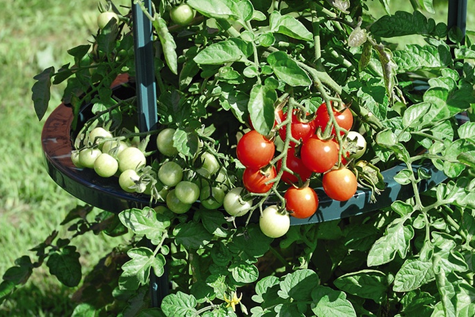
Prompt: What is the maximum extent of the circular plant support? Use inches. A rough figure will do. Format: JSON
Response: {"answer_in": 14}

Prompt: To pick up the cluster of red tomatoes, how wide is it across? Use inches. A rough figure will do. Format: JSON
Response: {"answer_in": 4}

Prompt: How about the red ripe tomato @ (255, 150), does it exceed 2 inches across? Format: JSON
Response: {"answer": false}

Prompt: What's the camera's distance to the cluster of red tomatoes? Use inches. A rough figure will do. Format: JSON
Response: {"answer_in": 38}

